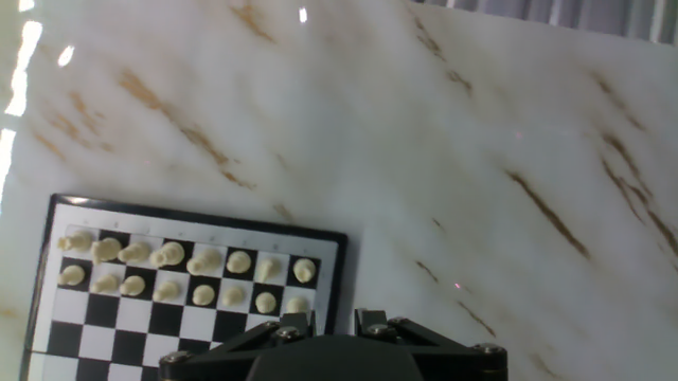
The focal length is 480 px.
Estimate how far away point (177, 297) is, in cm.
33.7
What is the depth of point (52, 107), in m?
0.35
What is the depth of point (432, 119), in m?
0.36
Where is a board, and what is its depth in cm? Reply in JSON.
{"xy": [102, 334], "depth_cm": 33.5}
